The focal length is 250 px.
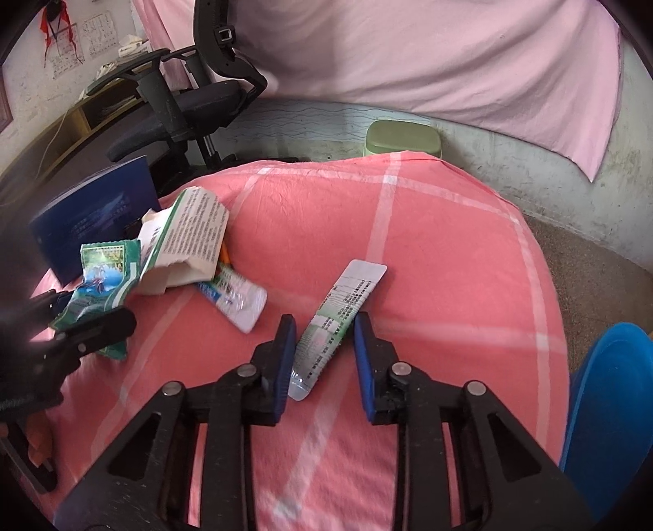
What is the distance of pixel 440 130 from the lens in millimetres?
748

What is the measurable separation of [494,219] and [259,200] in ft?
0.57

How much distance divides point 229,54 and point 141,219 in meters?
0.63

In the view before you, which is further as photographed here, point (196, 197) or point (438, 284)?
point (196, 197)

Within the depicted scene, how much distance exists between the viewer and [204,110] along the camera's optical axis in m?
0.52

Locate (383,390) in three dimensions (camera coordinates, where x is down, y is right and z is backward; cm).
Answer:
(4.3, 2.1, -7.4)

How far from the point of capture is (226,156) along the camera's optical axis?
4.040ft

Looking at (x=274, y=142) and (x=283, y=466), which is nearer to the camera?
(x=283, y=466)

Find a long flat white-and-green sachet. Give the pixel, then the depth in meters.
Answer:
[343, 314], 0.116 meters

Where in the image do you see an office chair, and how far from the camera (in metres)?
(188, 98), 0.579 metres

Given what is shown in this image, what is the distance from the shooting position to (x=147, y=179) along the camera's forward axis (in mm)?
211

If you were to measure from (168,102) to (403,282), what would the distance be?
25.25 inches

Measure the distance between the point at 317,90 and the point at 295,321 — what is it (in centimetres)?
90.8

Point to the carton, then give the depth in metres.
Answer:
(188, 241), 0.140 metres

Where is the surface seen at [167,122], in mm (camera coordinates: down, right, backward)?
(-341, -384, -465)

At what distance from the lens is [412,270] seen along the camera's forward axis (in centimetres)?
12.9

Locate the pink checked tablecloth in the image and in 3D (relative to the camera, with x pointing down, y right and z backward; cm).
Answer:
(429, 245), at (-0.9, 6.2, -13.7)

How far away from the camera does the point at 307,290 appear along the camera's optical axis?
133mm

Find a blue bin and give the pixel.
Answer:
(612, 409)

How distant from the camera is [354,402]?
92 mm

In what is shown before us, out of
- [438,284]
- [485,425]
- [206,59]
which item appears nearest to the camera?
[485,425]

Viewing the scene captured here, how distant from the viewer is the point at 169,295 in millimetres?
140
